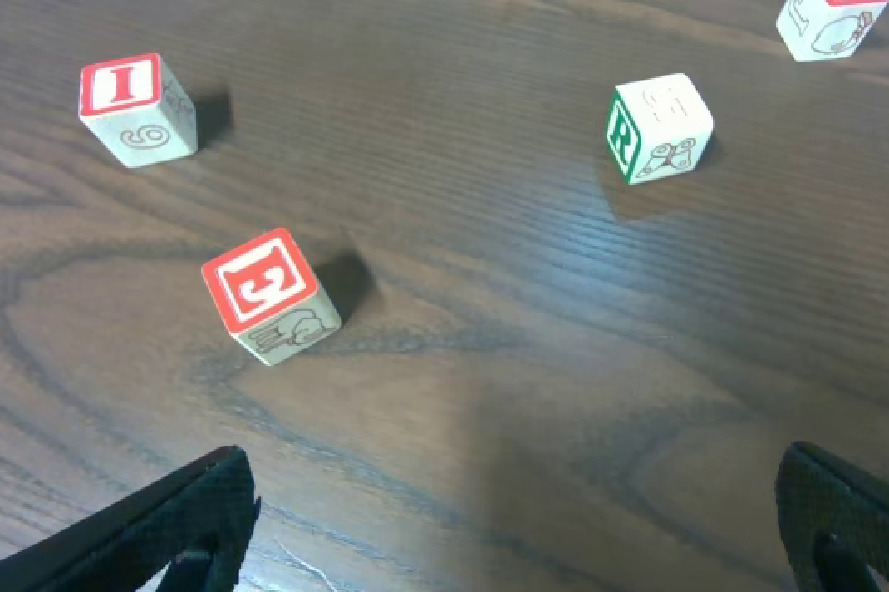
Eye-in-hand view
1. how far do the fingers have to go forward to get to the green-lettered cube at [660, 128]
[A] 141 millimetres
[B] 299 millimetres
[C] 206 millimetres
A
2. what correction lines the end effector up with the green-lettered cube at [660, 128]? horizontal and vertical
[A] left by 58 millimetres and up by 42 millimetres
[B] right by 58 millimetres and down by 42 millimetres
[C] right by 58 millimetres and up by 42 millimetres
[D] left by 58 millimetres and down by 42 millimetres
C
